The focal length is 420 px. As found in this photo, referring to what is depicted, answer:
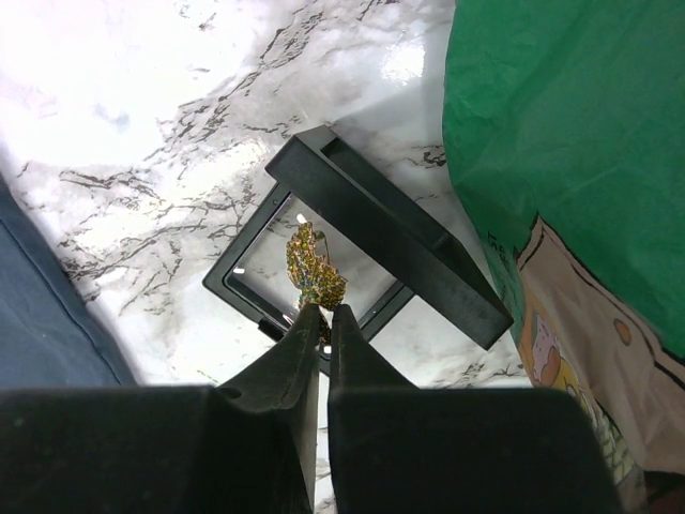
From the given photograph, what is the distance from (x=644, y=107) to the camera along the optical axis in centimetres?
6.1

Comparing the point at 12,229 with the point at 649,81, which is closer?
the point at 649,81

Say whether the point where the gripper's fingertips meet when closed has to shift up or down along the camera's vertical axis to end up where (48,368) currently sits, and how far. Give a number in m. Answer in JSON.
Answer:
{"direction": "down", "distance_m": 0.032}

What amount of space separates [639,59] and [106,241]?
18.8 centimetres

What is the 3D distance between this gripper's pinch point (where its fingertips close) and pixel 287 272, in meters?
0.037

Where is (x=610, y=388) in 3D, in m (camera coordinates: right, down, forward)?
(0.048, 0.023, 0.075)

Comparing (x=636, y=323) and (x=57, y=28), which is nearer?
(x=636, y=323)

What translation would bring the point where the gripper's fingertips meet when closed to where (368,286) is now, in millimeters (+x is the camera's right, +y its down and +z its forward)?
(16, -8, 29)

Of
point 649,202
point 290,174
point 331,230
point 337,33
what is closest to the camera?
point 649,202

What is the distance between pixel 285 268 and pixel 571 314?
0.383 feet

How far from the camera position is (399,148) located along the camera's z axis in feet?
0.525

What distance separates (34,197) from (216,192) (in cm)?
7.8

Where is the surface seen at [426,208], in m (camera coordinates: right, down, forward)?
(0.032, -0.020, 0.167)

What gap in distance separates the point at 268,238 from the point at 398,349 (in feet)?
0.248

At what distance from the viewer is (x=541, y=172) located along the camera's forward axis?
8.5 centimetres

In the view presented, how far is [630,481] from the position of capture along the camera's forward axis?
6.9 cm

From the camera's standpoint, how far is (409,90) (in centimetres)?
15.3

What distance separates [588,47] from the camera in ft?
0.251

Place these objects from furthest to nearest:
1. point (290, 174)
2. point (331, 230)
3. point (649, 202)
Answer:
1. point (331, 230)
2. point (290, 174)
3. point (649, 202)

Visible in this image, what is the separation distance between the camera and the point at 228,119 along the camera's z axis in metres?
0.160

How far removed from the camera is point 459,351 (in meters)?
0.187

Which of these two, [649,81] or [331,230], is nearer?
[649,81]

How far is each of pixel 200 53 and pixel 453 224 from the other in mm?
115

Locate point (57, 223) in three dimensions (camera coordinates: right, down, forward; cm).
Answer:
(-12.2, -1.5, 17.6)

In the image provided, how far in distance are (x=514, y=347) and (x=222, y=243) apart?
0.135m

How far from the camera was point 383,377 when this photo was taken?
0.084m

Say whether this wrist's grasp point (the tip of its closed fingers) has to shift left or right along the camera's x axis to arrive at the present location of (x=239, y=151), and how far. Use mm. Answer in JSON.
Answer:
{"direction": "left", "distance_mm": 35}
